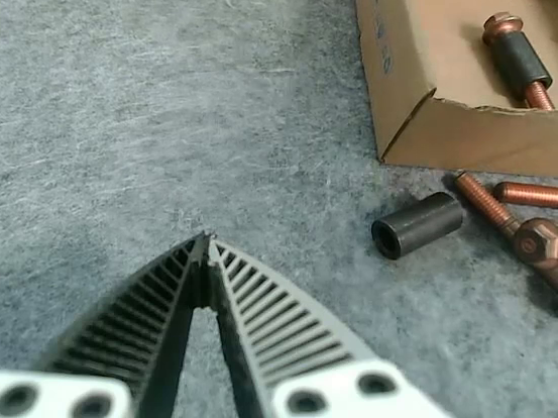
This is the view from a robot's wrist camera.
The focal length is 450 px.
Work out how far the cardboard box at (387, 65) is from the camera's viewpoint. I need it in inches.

around 8.5 in

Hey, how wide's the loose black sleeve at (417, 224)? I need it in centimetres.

around 1.7 cm

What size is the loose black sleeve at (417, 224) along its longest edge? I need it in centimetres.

around 3.9 cm

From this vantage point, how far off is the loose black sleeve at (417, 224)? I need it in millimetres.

around 185 mm

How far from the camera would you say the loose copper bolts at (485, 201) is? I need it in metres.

around 0.203 m

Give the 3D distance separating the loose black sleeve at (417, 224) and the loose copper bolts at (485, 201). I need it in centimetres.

around 4.2 cm

